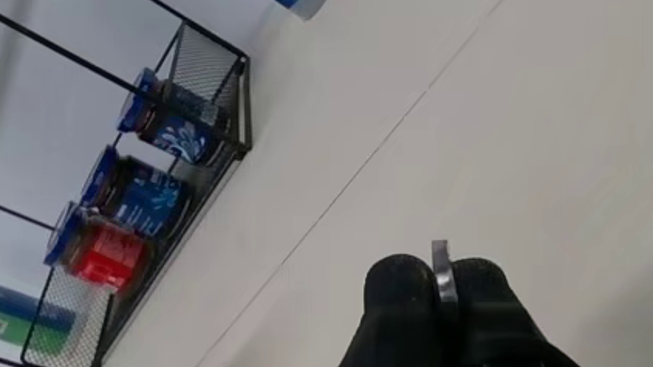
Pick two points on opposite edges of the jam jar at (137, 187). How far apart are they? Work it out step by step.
Physical size ≈ 5.6 cm
Opposite edges: (120, 225), (149, 165)
Size in the image = √((149 - 120)² + (225 - 165)²) = 67 px
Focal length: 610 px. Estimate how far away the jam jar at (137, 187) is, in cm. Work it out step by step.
Depth = focal length · physical size / size in the image = 610 · 5.6 / 67 = 51.0 cm
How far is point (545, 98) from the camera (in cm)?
20.1
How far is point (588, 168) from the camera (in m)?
0.17
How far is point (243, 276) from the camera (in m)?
0.35
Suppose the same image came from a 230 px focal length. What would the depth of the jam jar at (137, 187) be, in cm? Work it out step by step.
Depth = focal length · physical size / size in the image = 230 · 5.6 / 67 = 19.2 cm
